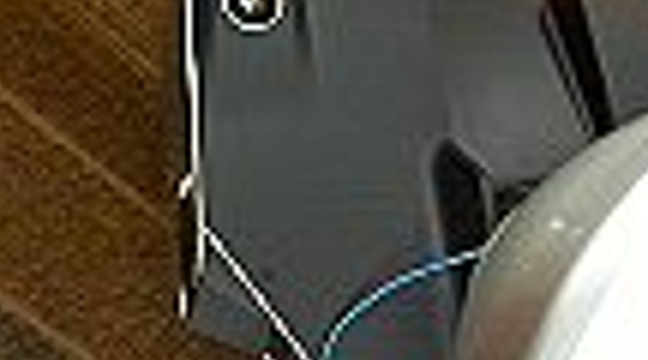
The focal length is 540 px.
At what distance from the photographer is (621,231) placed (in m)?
0.108

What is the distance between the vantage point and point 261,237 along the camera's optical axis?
15.41 inches

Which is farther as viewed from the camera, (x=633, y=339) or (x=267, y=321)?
(x=267, y=321)

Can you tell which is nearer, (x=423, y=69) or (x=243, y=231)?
(x=243, y=231)

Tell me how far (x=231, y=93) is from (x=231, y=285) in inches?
6.30

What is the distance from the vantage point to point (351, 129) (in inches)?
18.29

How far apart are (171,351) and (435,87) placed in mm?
449

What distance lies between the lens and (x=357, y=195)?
0.443 meters

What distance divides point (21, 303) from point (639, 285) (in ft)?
2.244

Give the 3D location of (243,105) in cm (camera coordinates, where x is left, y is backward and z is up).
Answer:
(6.5, -45.1, 6.1)

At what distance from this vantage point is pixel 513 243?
142mm

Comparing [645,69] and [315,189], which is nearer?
[315,189]

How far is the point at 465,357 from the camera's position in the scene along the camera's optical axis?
13.7 centimetres

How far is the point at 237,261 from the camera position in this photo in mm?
383

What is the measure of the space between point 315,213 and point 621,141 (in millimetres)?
291

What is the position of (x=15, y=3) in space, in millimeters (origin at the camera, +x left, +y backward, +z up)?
(368, -684, 213)

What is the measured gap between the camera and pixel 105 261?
0.673 metres

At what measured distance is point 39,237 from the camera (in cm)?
66.0

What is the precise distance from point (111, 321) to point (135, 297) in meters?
0.037

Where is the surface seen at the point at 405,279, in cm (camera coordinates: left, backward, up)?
(-6.6, -43.5, -8.0)

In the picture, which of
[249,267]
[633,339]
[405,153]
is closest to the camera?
[633,339]

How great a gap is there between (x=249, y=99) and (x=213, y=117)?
0.113 ft

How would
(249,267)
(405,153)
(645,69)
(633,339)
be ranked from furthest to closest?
(645,69) → (405,153) → (249,267) → (633,339)
